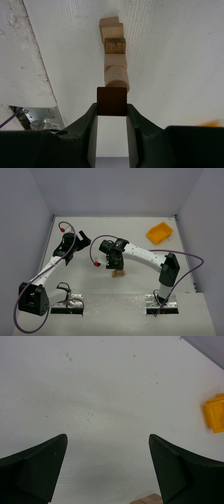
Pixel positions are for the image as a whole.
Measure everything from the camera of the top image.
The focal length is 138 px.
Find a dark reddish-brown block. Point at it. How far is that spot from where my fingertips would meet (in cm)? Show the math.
Where the fingertips would meet: pixel (113, 102), depth ≈ 14.9 cm
Dark reddish-brown block: pixel (112, 101), depth ≈ 13.4 cm
Forward = object depth − fingertip depth = 13.4 − 14.9 = -1.5 cm
Right of the fingertips ≈ -0.1 cm
Down from the fingertips ≈ -0.3 cm
Total distance = √(forward² + right² + down²) = √((-1.5)² + (-0.1)² + (-0.3)²) = 1.5 cm
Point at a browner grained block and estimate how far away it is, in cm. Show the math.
Location: (115, 45)
Edge pixels: (104, 45), (125, 45)
Apparent size = 125 − 104 = 21 px
Actual size ≈ 2.9 cm
Depth = focal length × actual size ÷ apparent size = 138 × 2.9 ÷ 21 = 19.1 cm
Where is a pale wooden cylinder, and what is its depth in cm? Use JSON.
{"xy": [117, 77], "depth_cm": 15.6}
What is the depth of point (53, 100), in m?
0.341
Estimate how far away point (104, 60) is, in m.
0.184
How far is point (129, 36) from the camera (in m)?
0.239
